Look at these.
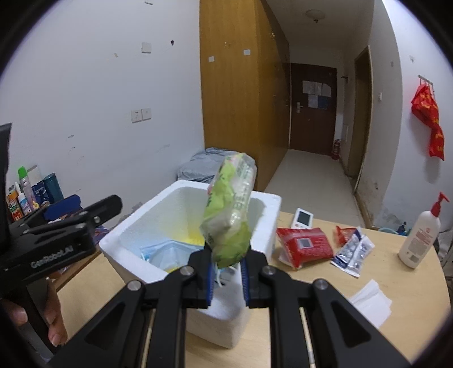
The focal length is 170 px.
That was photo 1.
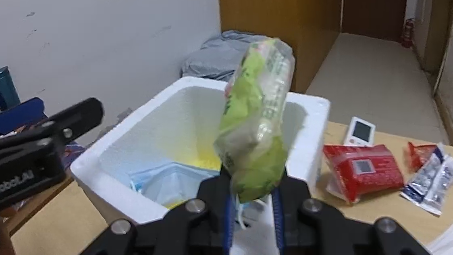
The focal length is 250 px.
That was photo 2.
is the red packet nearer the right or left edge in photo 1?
right
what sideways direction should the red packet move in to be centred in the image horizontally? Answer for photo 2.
left
